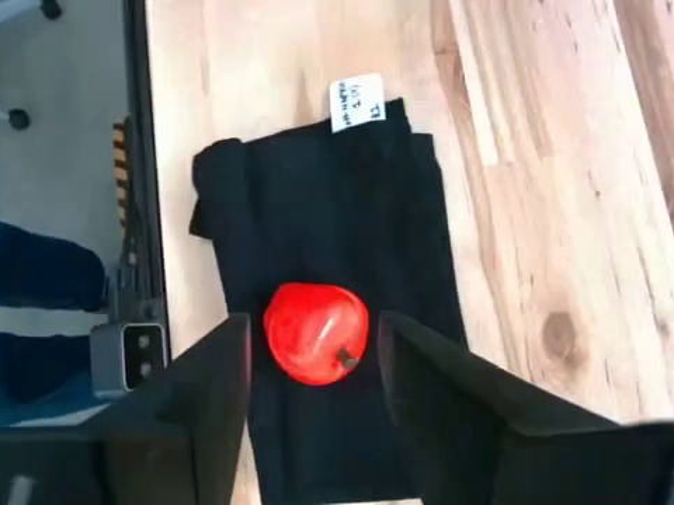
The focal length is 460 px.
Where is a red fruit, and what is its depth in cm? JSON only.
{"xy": [313, 333], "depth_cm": 24.4}
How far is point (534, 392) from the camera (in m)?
0.07
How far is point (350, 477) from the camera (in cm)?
26.3
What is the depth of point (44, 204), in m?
1.37
